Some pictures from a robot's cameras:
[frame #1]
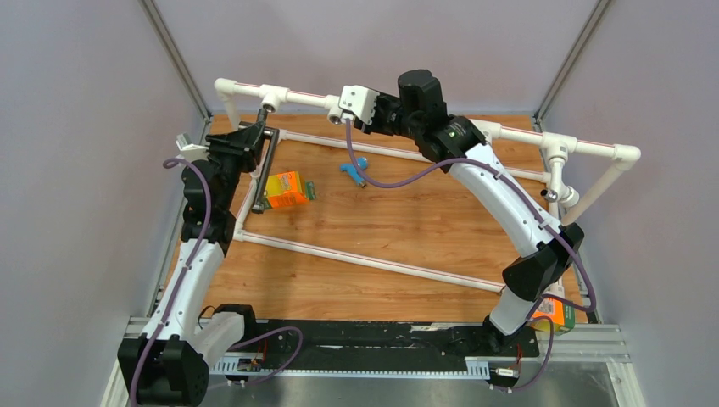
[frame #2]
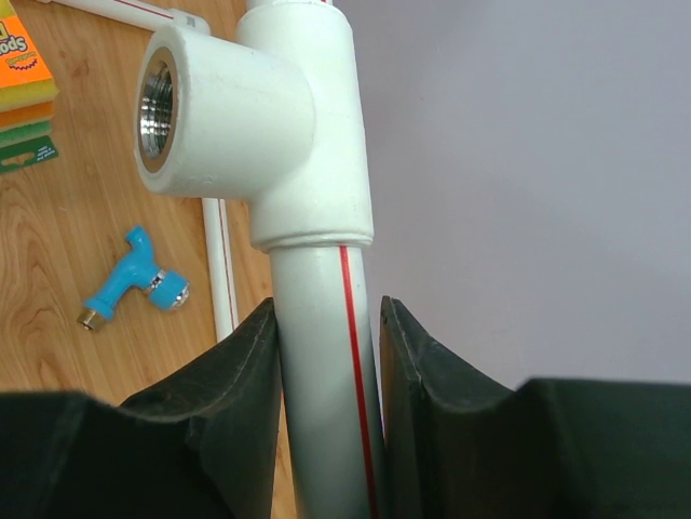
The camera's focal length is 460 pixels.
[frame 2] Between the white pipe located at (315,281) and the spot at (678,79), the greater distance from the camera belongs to the spot at (678,79).
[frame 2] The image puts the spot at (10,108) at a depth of 36.0 centimetres.
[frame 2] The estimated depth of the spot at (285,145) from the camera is 10.8 centimetres.
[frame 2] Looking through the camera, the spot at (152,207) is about 48.6 centimetres away.
